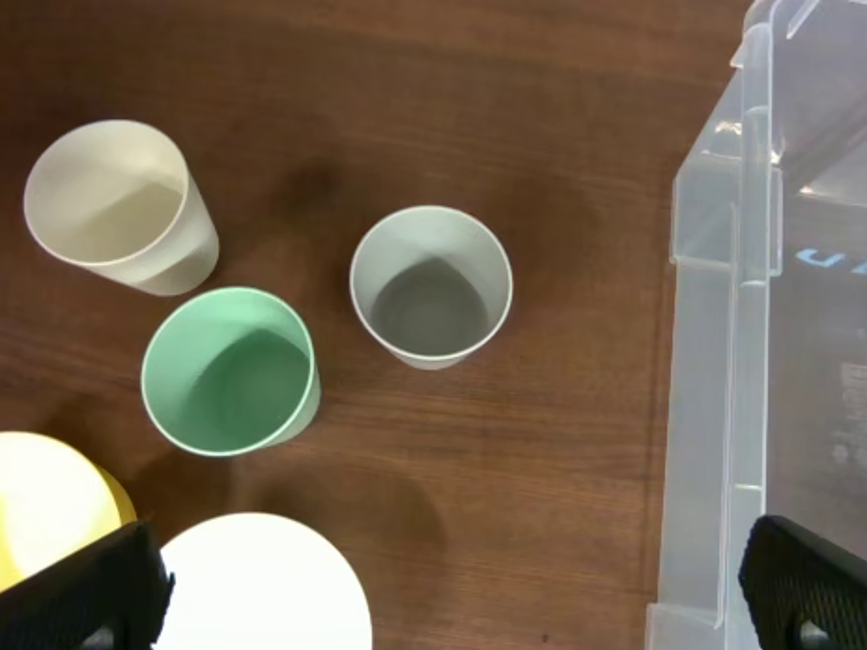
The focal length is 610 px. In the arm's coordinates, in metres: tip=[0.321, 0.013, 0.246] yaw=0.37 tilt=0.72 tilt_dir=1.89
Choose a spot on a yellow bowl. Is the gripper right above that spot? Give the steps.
Yellow bowl: at (4, 503)
Where the gripper would land: (436, 515)
Gap right in the picture: about -0.237 m
Gap up in the picture: about 0.003 m
Picture right, in the arm's axes = (cos(yaw), sin(yaw)) = (cos(0.37), sin(0.37)) = (0.932, 0.362)
Picture up, in the arm's axes = (-sin(yaw), cos(yaw)) = (-0.362, 0.932)
Move = gap right * picture right + gap up * picture up = -0.237 * (0.932, 0.362) + 0.003 * (-0.362, 0.932) = (-0.222, -0.083) m
Target = tip + move = (0.321, 0.013) + (-0.222, -0.083) = (0.099, -0.070) m
Distance to move = sqrt((-0.222)^2 + (-0.083)^2) = 0.237 m
Lined up (within 0.02 m)? 0.237 >= 0.02, so no
